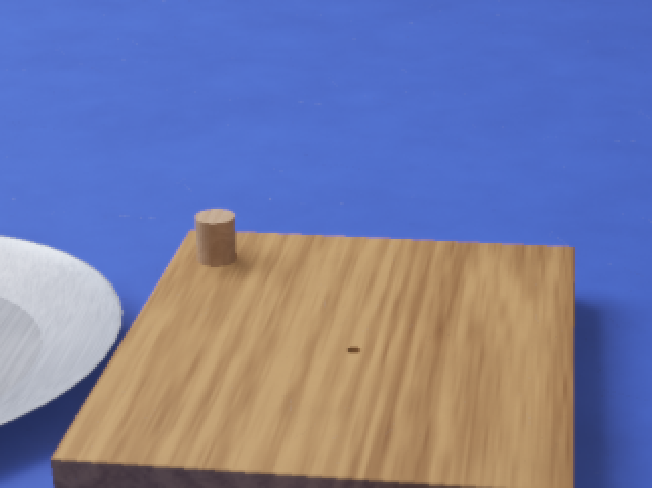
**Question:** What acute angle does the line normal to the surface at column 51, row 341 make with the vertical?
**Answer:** roughly 15 degrees

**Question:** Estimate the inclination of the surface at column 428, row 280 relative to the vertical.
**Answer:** roughly 90 degrees

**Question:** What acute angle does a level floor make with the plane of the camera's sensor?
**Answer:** roughly 67 degrees

